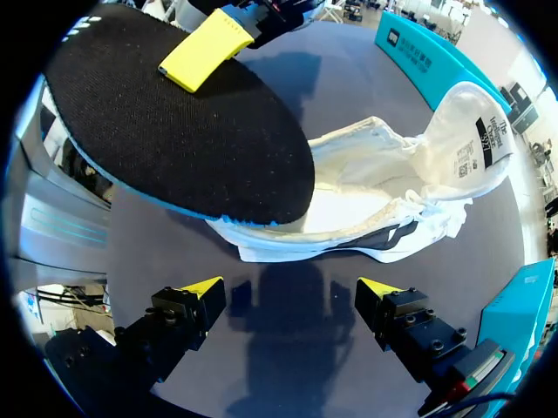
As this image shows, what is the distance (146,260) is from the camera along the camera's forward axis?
0.613 feet

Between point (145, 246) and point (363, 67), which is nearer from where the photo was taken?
point (145, 246)

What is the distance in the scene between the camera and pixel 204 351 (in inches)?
6.21

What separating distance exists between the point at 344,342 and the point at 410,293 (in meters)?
0.145

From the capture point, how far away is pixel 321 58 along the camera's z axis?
0.296 meters

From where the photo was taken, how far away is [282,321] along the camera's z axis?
171 millimetres

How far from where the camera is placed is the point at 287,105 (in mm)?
249

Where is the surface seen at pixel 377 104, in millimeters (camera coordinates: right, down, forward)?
(152, -193, 253)

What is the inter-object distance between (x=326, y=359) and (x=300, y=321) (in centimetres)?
6.0

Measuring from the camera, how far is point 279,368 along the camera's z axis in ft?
0.506

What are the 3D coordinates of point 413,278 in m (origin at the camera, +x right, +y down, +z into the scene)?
(0.150, 0.079, 0.179)

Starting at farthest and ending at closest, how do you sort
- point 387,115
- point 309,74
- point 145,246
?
point 309,74
point 387,115
point 145,246

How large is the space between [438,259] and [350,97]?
285 millimetres

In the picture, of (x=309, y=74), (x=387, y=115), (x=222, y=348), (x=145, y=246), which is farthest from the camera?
(x=309, y=74)

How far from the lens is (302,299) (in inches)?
7.00

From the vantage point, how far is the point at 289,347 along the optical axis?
0.163 m

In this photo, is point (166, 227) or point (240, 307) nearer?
point (240, 307)

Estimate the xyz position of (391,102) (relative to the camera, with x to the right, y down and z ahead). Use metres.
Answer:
(0.187, -0.208, 0.256)

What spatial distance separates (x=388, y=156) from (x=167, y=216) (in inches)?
10.14

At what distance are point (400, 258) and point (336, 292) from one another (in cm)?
8.5

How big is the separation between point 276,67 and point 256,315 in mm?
422

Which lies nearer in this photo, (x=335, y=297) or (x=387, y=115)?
(x=335, y=297)

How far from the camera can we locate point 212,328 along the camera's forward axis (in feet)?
0.549
